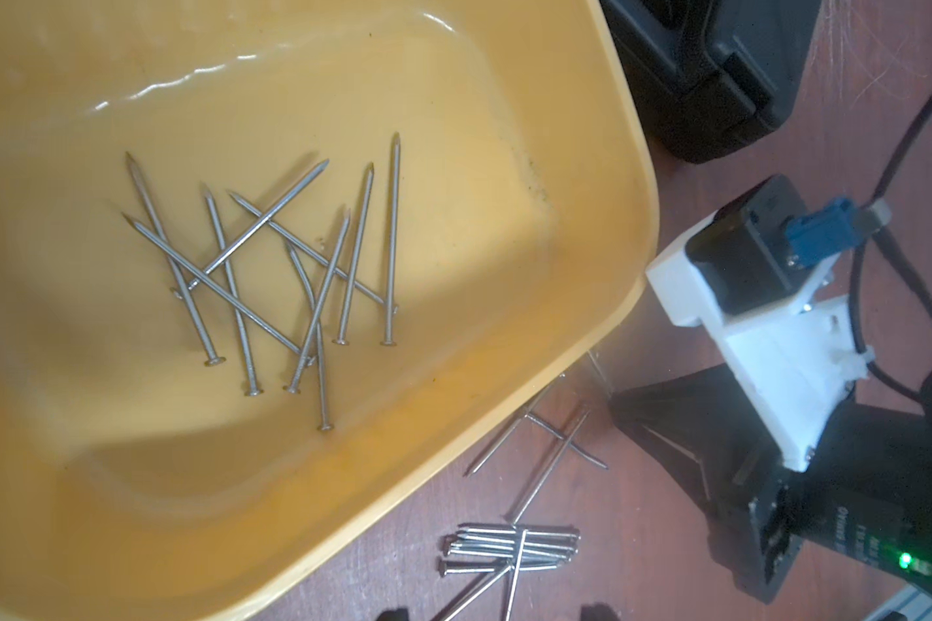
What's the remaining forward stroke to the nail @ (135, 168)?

Roughly 0.105 metres.

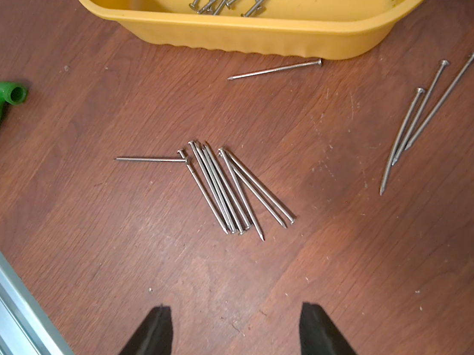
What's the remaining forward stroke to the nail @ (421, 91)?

Roughly 0.135 metres.

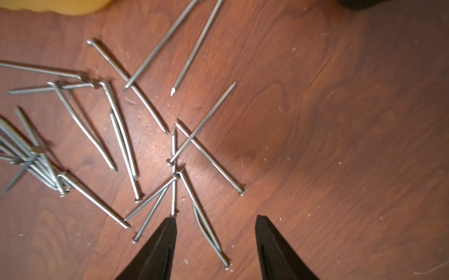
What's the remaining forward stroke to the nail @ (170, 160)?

Roughly 0.039 metres.

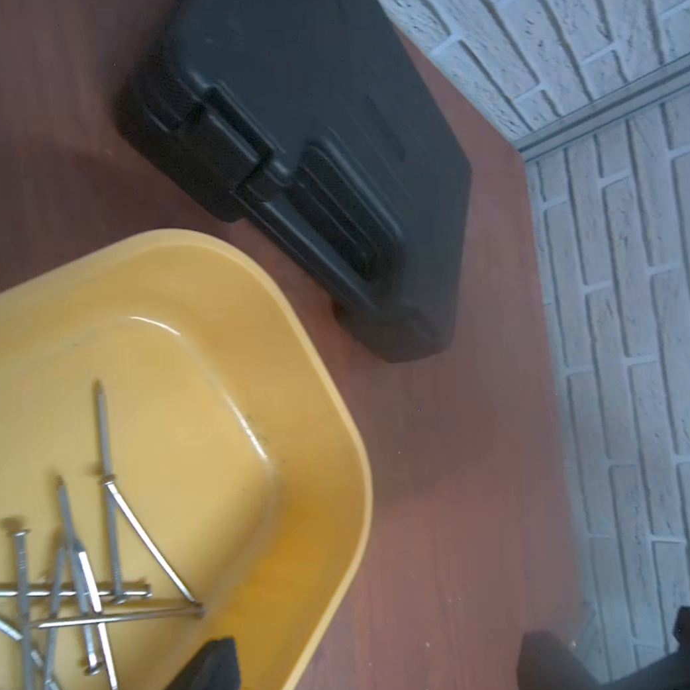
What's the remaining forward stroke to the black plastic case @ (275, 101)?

Roughly 0.183 metres.

